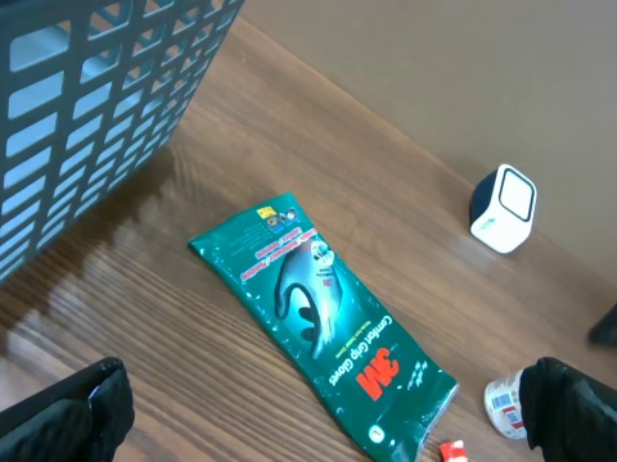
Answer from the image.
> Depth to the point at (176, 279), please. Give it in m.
approx. 0.383 meters
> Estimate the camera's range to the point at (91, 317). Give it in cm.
approx. 33.1 centimeters
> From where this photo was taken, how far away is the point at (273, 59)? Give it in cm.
approx. 68.1 centimeters
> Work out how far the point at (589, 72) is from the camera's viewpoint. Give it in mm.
approx. 604 millimeters
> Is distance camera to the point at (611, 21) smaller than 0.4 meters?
no
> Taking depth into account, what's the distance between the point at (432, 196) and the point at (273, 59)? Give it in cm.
approx. 34.4 centimeters
